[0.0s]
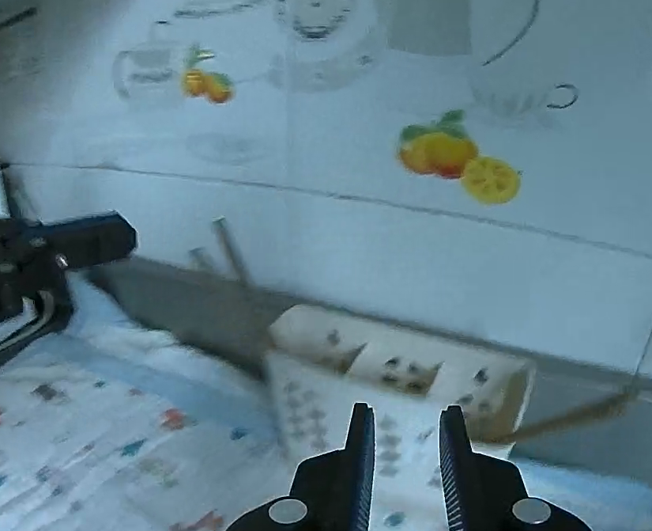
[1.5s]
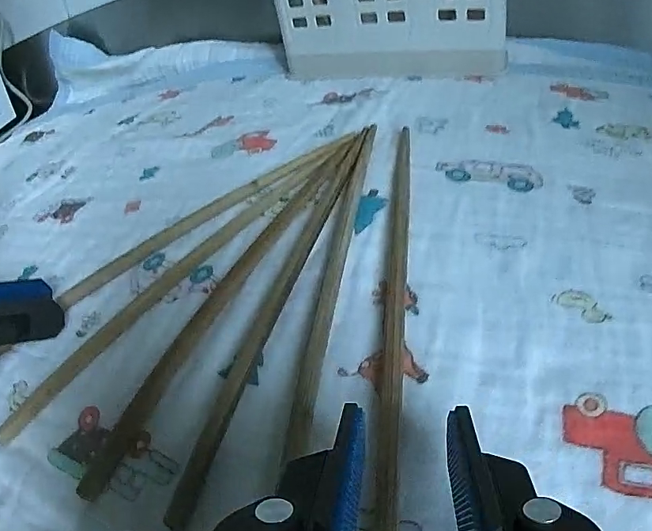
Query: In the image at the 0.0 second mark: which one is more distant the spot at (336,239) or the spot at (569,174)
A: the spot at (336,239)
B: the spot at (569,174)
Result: A
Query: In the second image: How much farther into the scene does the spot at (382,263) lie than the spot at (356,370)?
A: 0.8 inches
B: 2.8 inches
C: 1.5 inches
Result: C
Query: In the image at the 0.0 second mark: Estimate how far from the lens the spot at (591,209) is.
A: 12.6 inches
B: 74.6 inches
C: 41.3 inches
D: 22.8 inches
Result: A
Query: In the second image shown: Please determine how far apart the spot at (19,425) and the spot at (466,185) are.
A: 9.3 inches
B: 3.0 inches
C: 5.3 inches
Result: A
